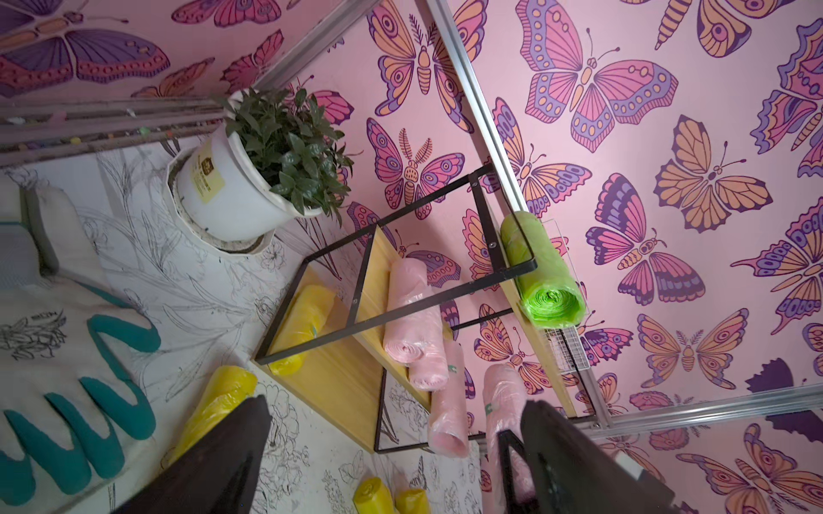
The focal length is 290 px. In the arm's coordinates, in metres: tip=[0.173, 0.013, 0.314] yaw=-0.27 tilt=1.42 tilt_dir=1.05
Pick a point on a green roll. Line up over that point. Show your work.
Green roll: at (553, 302)
Going straight down, the gripper lands at: (26, 499)
Gap right in the image ~ 0.189 m
Gap up in the image ~ 0.139 m
Image right, in the arm's axes = (cos(yaw), sin(yaw)) = (cos(-0.27), sin(-0.27)) = (0.964, -0.267)
Image up, in the arm's axes = (-sin(yaw), cos(yaw)) = (0.267, 0.964)
Move = gap right * image right + gap up * image up = 0.189 * (0.964, -0.267) + 0.139 * (0.267, 0.964) = (0.219, 0.084) m
Goal = tip + move = (0.173, 0.013) + (0.219, 0.084) = (0.392, 0.097) m
Distance to move = sqrt(0.219**2 + 0.084**2) = 0.235 m
Already lined up (within 0.02 m)? 0.235 >= 0.02, so no
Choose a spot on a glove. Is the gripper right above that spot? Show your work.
Glove: at (61, 370)
Going straight down, the gripper lands at: (26, 499)
Gap right in the image ~ -0.036 m, ignoring height (the point only appears right of the landing spot because of the viewpoint)
Gap up in the image ~ 0.068 m
Image right, in the arm's axes = (cos(yaw), sin(yaw)) = (cos(-0.27), sin(-0.27)) = (0.964, -0.267)
Image up, in the arm's axes = (-sin(yaw), cos(yaw)) = (0.267, 0.964)
Move = gap right * image right + gap up * image up = -0.036 * (0.964, -0.267) + 0.068 * (0.267, 0.964) = (-0.017, 0.075) m
Goal = tip + move = (0.173, 0.013) + (-0.017, 0.075) = (0.156, 0.088) m
Distance to move = sqrt((-0.017)**2 + 0.075**2) = 0.077 m
Lined up (within 0.02 m)? 0.077 >= 0.02, so no
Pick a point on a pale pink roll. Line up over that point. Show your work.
Pale pink roll: at (447, 420)
Going straight down, the gripper lands at: (26, 499)
Gap right in the image ~ 0.284 m
Gap up in the image ~ 0.092 m
Image right, in the arm's axes = (cos(yaw), sin(yaw)) = (cos(-0.27), sin(-0.27)) = (0.964, -0.267)
Image up, in the arm's axes = (-sin(yaw), cos(yaw)) = (0.267, 0.964)
Move = gap right * image right + gap up * image up = 0.284 * (0.964, -0.267) + 0.092 * (0.267, 0.964) = (0.298, 0.013) m
Goal = tip + move = (0.173, 0.013) + (0.298, 0.013) = (0.471, 0.026) m
Distance to move = sqrt(0.298**2 + 0.013**2) = 0.298 m
Already lined up (within 0.02 m)? 0.298 >= 0.02, so no
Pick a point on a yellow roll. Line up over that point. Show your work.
Yellow roll: at (232, 384)
Going straight down, the gripper lands at: (26, 499)
Gap right in the image ~ 0.089 m
Gap up in the image ~ 0.099 m
Image right, in the arm's axes = (cos(yaw), sin(yaw)) = (cos(-0.27), sin(-0.27)) = (0.964, -0.267)
Image up, in the arm's axes = (-sin(yaw), cos(yaw)) = (0.267, 0.964)
Move = gap right * image right + gap up * image up = 0.089 * (0.964, -0.267) + 0.099 * (0.267, 0.964) = (0.112, 0.072) m
Goal = tip + move = (0.173, 0.013) + (0.112, 0.072) = (0.285, 0.085) m
Distance to move = sqrt(0.112**2 + 0.072**2) = 0.133 m
Already lined up (within 0.02 m)? 0.133 >= 0.02, so no
